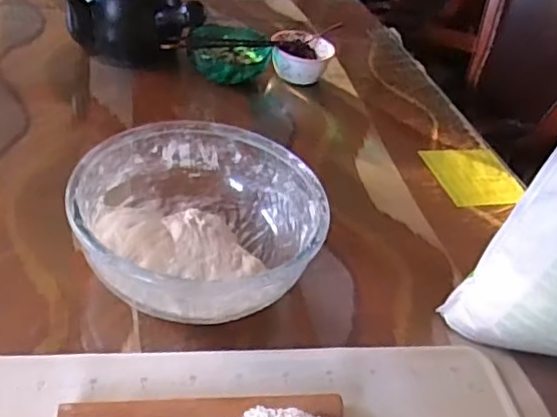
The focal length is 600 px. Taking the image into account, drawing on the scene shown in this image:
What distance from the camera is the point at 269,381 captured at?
2.067 ft

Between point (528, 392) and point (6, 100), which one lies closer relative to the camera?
point (528, 392)

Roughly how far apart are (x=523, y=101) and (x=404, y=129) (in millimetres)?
730

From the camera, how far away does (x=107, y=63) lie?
1.069 meters

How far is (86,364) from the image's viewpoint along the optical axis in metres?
0.609

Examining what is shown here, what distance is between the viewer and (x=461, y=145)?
1083 mm

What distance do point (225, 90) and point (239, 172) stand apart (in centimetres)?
39.4

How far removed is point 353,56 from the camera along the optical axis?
1.249 m

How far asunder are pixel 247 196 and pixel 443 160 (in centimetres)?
39.1

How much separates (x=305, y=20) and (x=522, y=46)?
64.7 centimetres

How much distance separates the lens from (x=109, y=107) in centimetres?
99.6

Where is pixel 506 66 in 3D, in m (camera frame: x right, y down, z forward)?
(0.639, -0.399, 1.675)

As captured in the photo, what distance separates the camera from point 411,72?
1.234m

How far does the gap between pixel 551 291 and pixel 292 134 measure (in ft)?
1.723

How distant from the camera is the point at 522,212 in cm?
59.8

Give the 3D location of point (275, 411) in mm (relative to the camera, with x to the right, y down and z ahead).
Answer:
(-3, 196, 577)

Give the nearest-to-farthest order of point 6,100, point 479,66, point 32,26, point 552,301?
point 552,301, point 6,100, point 32,26, point 479,66

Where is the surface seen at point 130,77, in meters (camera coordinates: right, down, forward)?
(-0.269, -0.238, 1.086)

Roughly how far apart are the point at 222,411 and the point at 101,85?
672 mm

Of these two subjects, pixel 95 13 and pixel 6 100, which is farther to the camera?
pixel 95 13

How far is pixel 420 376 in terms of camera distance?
68.0 centimetres

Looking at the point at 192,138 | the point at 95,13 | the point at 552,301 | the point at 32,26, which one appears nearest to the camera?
the point at 552,301

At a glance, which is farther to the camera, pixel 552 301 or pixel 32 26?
pixel 32 26
